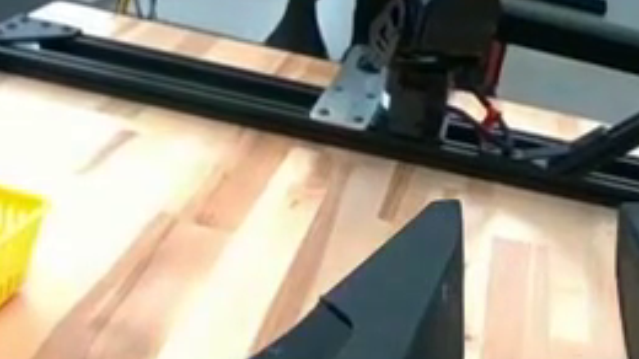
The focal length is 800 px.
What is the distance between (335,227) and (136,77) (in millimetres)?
250

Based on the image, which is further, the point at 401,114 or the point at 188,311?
the point at 401,114

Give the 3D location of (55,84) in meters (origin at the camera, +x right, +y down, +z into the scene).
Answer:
(-0.219, -0.083, 0.724)

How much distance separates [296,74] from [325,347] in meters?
0.729

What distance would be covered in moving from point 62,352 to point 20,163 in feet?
0.660

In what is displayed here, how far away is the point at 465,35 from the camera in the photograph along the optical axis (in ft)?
2.052

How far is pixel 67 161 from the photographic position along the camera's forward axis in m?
0.626

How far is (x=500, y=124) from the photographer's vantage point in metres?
0.702

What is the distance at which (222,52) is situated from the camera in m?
0.807

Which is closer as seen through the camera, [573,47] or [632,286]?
[632,286]

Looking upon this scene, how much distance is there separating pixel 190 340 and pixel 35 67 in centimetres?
35.7

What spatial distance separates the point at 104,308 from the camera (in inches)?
19.42

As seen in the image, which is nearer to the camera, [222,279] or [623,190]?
[222,279]

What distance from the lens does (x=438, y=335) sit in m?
0.076

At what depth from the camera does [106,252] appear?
1.767ft

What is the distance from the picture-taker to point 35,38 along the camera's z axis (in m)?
0.763

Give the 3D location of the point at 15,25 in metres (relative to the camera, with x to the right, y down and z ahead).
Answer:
(-0.271, -0.142, 0.777)

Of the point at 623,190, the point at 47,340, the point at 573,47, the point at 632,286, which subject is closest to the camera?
the point at 632,286

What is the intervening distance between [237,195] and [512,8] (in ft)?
1.548

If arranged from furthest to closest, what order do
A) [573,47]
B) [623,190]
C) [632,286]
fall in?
1. [573,47]
2. [623,190]
3. [632,286]

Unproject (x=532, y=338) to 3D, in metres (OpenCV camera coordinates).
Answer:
(0.136, 0.101, 0.504)

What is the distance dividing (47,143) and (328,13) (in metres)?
2.466

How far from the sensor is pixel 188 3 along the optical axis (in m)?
3.239
